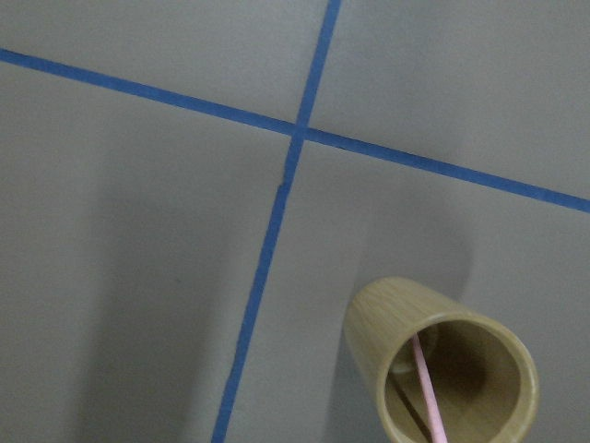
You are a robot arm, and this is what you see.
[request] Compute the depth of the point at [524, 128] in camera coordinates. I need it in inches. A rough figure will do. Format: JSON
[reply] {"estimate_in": 14}
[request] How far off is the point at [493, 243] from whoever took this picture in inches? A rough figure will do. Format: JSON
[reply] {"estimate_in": 14}
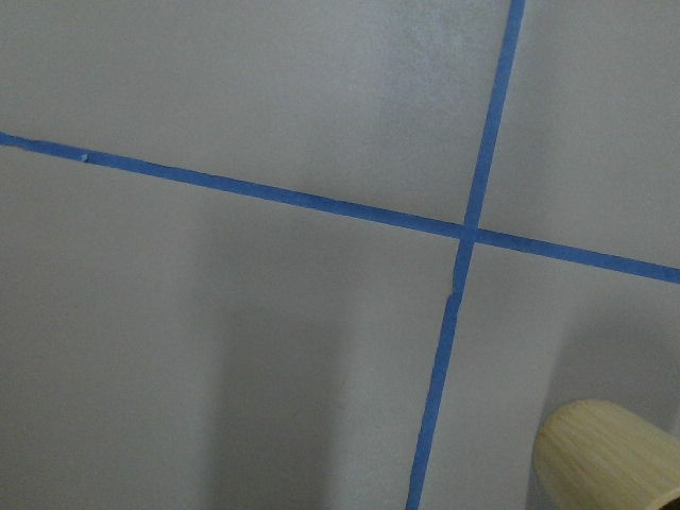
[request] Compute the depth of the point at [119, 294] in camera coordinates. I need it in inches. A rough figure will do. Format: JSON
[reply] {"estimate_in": 14}
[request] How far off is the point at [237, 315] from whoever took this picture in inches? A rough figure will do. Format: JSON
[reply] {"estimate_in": 14}
